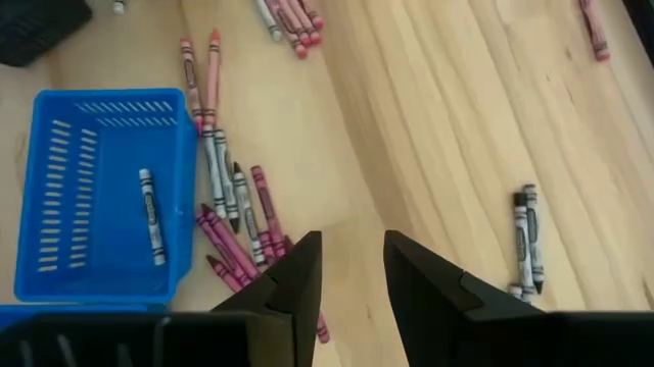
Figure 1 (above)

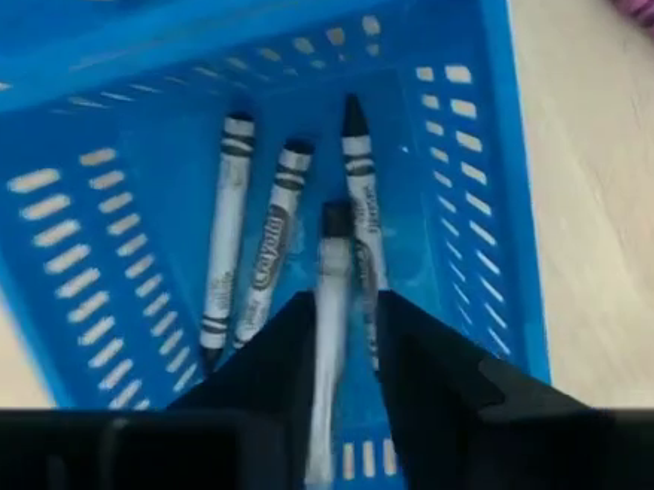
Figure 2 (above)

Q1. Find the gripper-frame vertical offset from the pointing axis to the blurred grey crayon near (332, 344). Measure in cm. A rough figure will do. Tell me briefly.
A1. I'd say 3 cm down.

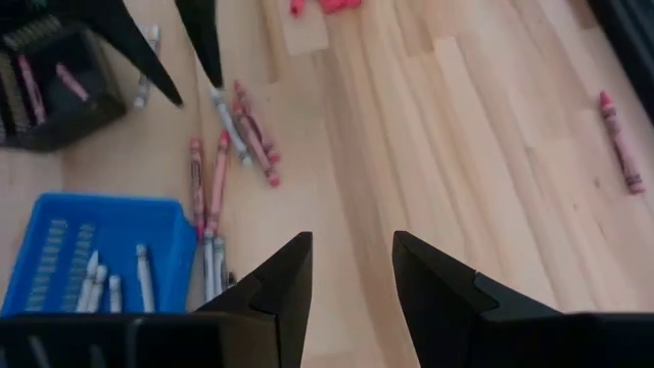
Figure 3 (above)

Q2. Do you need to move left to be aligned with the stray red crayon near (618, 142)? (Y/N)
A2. N.

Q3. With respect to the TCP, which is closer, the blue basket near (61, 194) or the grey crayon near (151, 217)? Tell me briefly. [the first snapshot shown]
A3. closer: the grey crayon

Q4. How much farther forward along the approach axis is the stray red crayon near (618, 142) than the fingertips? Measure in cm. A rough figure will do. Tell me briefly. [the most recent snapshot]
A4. About 18 cm.

